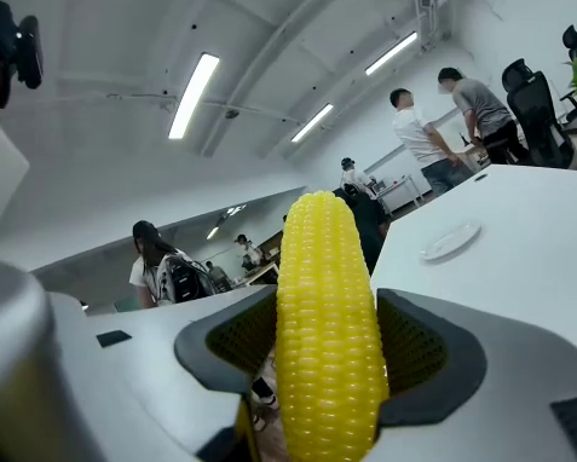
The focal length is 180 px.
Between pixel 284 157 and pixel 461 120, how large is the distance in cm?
505.1

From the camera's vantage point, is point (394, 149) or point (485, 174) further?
point (394, 149)

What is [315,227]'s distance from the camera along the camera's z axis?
4.00 inches

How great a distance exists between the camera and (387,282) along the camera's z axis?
421 mm

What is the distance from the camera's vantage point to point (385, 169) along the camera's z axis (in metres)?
4.065

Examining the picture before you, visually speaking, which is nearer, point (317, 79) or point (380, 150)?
point (317, 79)

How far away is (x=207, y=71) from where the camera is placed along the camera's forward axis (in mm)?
1473

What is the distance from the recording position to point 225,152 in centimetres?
429.0

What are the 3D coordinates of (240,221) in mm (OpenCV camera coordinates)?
(-1784, -311, 6829)

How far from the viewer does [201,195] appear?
3.717 metres

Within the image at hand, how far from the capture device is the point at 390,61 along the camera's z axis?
2.564 metres

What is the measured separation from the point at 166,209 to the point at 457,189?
4.039 metres

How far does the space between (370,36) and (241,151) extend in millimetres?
4074

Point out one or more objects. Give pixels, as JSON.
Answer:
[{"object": "corn cob", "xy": [327, 342]}]

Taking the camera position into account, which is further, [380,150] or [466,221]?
[380,150]

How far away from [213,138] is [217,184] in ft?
3.266

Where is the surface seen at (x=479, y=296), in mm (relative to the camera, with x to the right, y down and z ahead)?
(271, 114, 180)

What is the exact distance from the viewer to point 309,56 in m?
2.385
